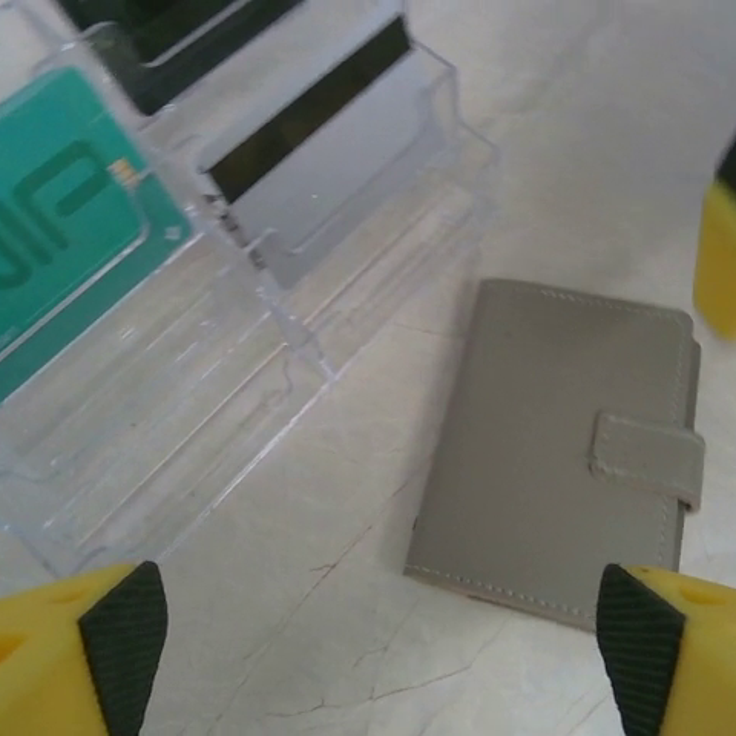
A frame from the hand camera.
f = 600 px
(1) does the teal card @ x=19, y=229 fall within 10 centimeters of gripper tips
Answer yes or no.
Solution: No
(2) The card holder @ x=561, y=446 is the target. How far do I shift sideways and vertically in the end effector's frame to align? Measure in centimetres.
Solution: right by 5.7, then down by 3.2
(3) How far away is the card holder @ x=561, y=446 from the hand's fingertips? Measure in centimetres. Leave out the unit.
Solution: 11.1
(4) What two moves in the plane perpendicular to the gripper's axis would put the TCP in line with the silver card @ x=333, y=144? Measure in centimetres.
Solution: left by 1.4, then up by 5.3
